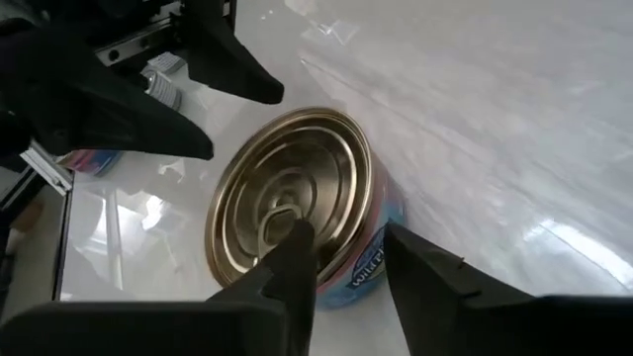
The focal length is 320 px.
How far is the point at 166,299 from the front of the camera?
22.4 centimetres

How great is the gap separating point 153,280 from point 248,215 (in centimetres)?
14.3

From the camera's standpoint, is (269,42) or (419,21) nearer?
(419,21)

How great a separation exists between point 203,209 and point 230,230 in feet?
0.37

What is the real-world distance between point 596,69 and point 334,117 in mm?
109

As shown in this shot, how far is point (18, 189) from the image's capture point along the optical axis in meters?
0.52

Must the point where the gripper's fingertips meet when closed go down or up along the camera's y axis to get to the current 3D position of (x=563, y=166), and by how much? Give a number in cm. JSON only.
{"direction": "up", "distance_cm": 2.3}

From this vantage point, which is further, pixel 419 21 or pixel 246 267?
pixel 419 21

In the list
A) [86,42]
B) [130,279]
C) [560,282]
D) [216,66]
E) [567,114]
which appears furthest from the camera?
[130,279]

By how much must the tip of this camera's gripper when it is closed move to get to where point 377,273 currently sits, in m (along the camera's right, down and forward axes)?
(0.012, 0.019, 0.019)

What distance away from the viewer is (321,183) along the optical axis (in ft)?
0.41

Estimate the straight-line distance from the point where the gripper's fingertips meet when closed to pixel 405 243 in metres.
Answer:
0.03

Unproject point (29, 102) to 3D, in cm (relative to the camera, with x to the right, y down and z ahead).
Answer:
(-11.9, -3.1, 13.0)

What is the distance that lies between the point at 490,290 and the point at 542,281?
64 millimetres

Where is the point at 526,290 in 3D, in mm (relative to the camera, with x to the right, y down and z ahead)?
(72, 39, 110)

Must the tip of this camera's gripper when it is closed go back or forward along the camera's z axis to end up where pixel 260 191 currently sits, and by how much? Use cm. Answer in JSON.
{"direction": "forward", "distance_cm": 3.7}

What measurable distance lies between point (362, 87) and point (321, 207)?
0.367ft

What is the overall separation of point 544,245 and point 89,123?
7.92 inches

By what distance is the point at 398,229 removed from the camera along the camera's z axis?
9.9 cm

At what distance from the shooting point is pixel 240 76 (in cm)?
18.4

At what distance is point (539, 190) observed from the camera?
12.2cm

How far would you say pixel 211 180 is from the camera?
0.25m

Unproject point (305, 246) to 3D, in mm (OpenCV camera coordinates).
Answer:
(-4, 18, 85)

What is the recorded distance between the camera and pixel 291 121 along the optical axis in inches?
5.80

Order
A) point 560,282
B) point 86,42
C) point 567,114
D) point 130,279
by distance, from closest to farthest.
point 560,282 < point 567,114 < point 86,42 < point 130,279

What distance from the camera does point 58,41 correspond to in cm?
12.9
